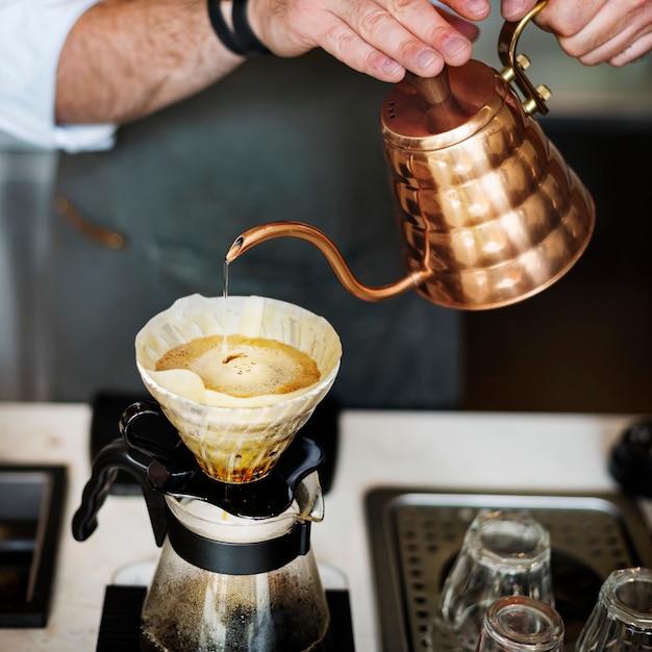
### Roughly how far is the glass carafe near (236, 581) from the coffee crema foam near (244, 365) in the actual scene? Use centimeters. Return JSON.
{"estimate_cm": 12.7}

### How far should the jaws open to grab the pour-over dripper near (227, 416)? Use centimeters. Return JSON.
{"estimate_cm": 10.4}

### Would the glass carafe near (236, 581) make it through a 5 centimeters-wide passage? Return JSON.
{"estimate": false}

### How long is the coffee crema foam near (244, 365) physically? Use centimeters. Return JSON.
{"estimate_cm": 9.0}

